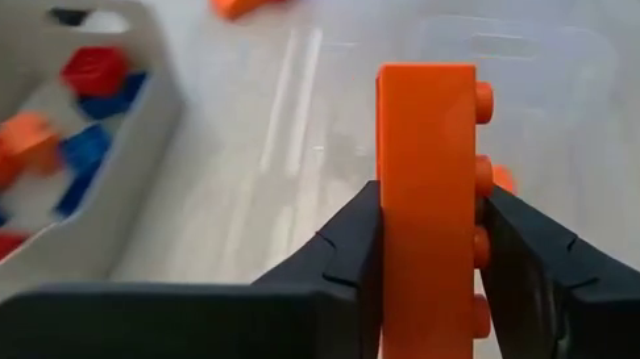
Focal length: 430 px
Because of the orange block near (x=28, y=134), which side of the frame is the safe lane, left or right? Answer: right
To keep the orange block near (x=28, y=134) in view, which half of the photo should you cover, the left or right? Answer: right
